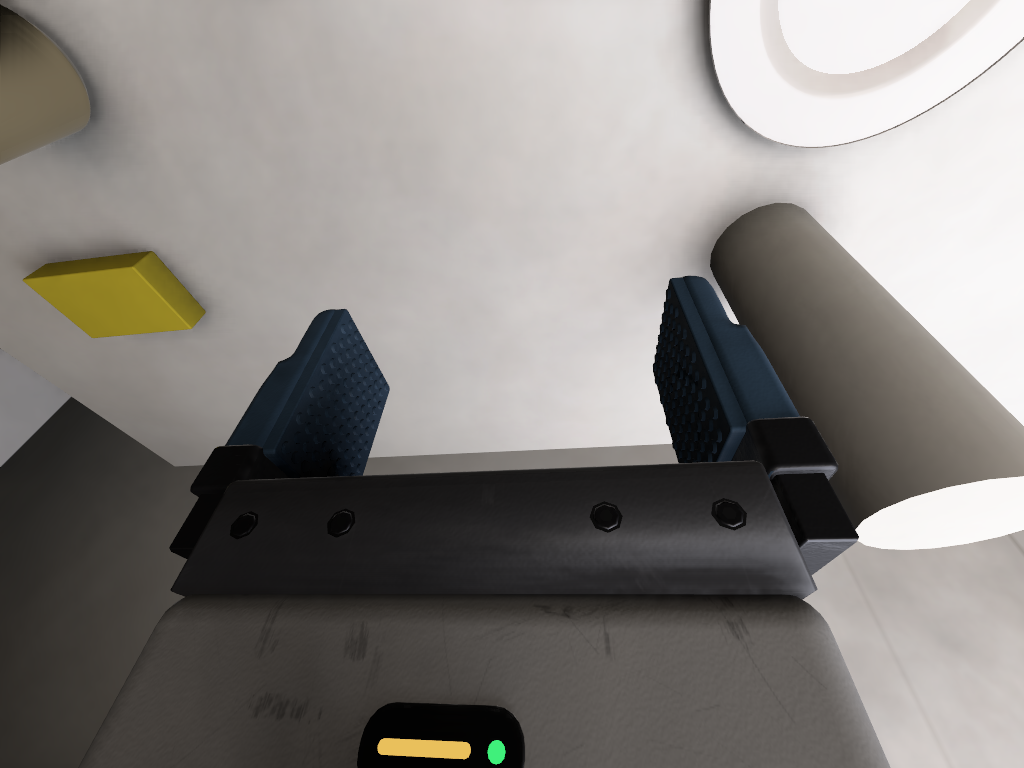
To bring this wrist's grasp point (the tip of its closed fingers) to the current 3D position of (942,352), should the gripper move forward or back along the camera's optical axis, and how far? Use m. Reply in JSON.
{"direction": "forward", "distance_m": 0.098}

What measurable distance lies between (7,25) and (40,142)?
66 mm

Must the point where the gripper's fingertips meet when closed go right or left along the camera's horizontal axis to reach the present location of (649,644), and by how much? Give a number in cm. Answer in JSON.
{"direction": "right", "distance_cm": 1.8}

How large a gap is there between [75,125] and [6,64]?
0.05 metres

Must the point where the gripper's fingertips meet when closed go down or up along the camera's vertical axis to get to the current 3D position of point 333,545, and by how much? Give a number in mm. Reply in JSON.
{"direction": "down", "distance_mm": 40}

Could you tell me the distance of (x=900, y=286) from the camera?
413 mm

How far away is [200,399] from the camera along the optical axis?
1.947 feet

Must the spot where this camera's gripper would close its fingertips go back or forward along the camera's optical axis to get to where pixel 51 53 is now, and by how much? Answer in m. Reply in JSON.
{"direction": "forward", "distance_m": 0.145}

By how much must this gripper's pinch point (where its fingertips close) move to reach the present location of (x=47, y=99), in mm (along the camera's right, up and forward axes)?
(-318, 181, 143)

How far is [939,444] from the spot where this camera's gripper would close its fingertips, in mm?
222

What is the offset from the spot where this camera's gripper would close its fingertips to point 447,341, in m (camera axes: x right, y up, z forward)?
(-0.078, 0.038, 0.360)

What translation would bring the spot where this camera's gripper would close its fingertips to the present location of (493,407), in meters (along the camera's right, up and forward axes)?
(-0.026, -0.049, 0.454)

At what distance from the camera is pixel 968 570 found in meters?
0.70

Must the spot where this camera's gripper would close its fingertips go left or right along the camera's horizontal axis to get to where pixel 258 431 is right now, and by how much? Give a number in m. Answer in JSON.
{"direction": "left", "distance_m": 0.057}

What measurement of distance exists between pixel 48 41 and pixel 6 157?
0.09 m

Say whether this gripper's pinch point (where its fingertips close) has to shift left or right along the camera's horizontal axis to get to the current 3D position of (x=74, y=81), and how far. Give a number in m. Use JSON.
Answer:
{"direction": "left", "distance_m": 0.316}

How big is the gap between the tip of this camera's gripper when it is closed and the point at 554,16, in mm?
272

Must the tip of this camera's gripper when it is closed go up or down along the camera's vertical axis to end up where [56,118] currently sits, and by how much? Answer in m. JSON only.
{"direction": "up", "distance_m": 0.175}

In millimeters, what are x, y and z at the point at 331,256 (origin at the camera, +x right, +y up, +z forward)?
(-185, 131, 408)

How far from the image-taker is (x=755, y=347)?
8.8 cm
